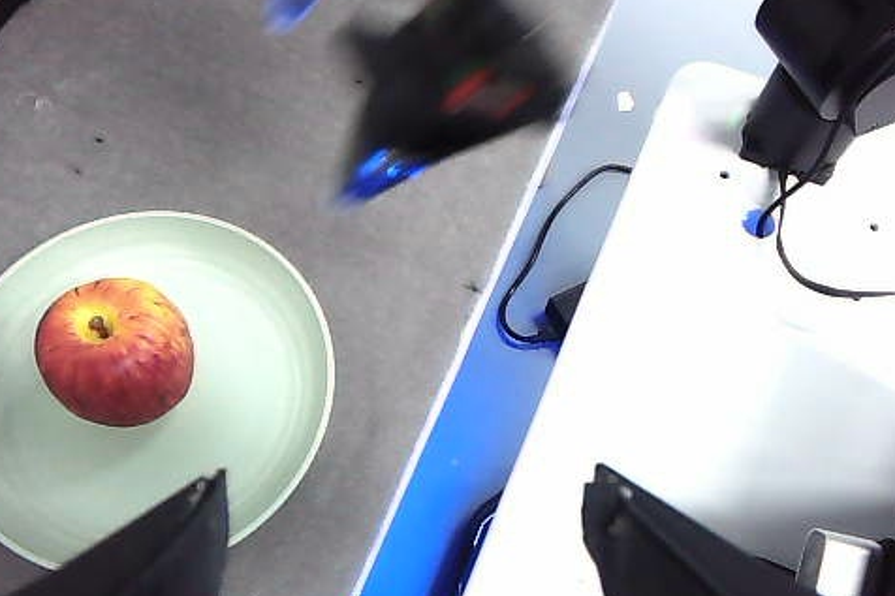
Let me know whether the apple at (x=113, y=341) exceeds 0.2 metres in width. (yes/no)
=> No.
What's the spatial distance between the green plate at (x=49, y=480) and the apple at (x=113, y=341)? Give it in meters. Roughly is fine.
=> About 0.11 metres.
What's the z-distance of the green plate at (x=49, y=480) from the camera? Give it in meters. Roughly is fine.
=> About 0.44 metres.
